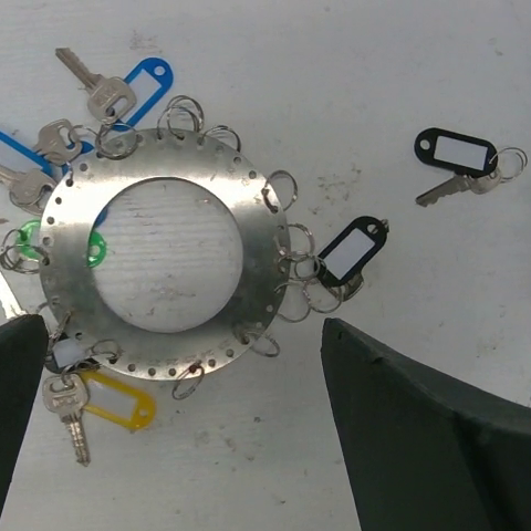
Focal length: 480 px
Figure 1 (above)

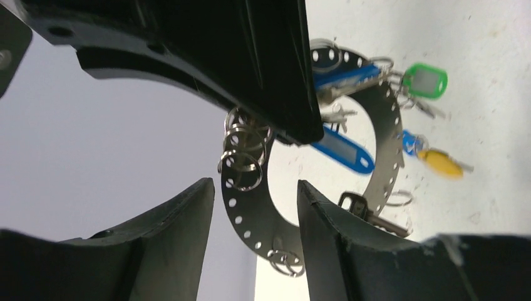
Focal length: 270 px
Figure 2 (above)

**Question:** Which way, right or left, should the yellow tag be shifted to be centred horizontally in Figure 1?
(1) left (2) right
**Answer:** 2

